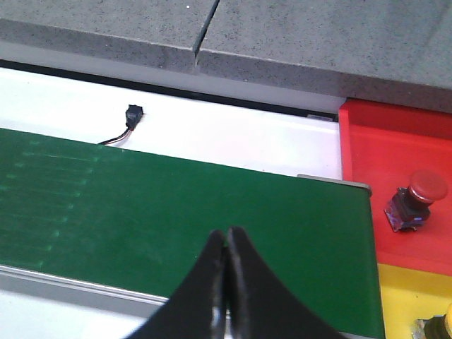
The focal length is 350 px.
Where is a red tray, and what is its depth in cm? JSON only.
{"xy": [390, 141], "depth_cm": 51.1}
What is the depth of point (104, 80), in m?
0.560
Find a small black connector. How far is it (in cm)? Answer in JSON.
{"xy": [134, 113], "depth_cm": 50.4}
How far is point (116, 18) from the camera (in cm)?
51.0
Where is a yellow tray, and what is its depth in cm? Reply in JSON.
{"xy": [414, 294], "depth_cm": 36.7}
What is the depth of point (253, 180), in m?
0.367
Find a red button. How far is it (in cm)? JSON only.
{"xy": [427, 185], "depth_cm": 36.6}
